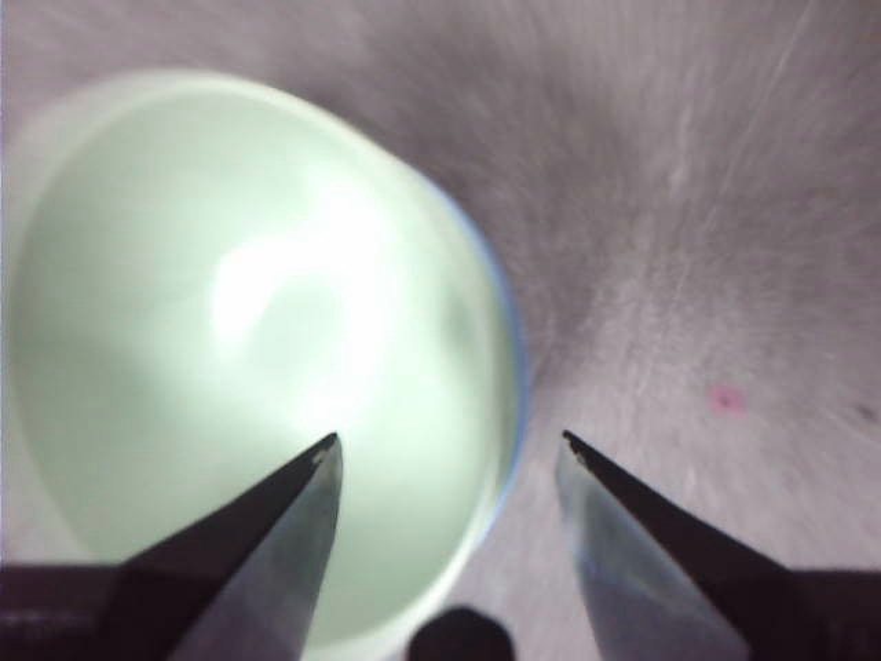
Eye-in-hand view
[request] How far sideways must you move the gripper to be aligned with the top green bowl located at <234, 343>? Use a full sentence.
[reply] The left-right offset of the top green bowl located at <234, 343> with respect to the end effector is 75 millimeters to the left.
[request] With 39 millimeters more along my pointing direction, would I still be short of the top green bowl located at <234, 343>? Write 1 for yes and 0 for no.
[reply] 1
